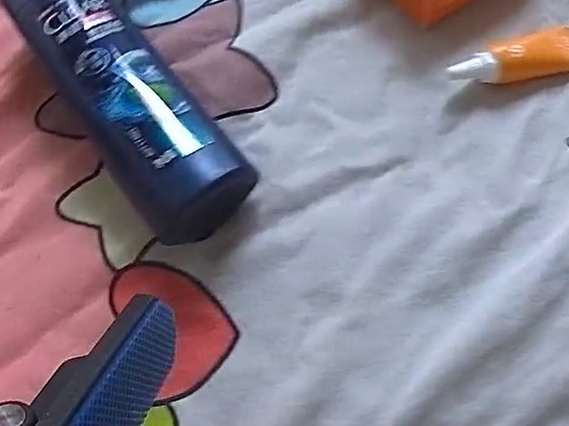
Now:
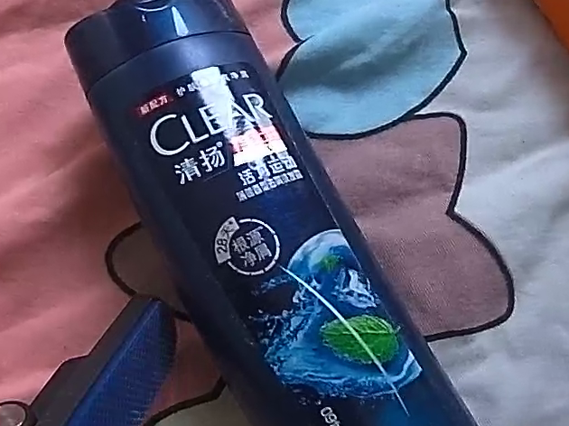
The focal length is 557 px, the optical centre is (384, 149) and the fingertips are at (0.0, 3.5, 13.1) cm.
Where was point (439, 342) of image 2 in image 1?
[225, 120]
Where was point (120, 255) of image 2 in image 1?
[44, 114]
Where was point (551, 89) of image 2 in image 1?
out of view
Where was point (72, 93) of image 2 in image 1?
[11, 39]
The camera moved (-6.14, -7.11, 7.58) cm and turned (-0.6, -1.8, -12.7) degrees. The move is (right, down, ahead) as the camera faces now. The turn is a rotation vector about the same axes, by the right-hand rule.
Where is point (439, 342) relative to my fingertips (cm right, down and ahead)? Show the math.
In image 1: (225, 120)
Lens distortion: small
Without the rotation = (225, 120) rotated by (0.6, 1.8, 12.7) degrees = (254, 82)
Shift in y = 82 - 342 = -260 px
Pixels from centre = 82 - 149 = -67 px
Depth = (focal length · move down - pixels from centre · move ahead) / shift = (557 · (-7.11) - (-67) · 7.58) / (-260) = (-3960.27 - (-507.86)) / (-260) = -3452.41 / (-260) = 13.3 cm
Right of the camera ≈ 1.4 cm
Down from the camera ≈ 4.8 cm
Offset = (right, down, depth) - fingertips = (1.4, 4.8, 13.3) - (0.0, 3.5, 13.1) = (1.4, 1.3, 0.2) cm
Between the fingers? maybe
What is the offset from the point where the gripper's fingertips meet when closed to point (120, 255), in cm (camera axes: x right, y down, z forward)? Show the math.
In image 1: (44, 114)
Lens distortion: too large to triangulate
Depth ≈ 12.1 cm
Right of the camera ≈ -6.3 cm
Down from the camera ≈ 2.5 cm
Offset = (right, down, depth) - fingertips = (-6.3, 2.5, 12.1) - (0.0, 3.5, 13.1) = (-6.3, -1.0, -1.0) cm
Between the fingers? no
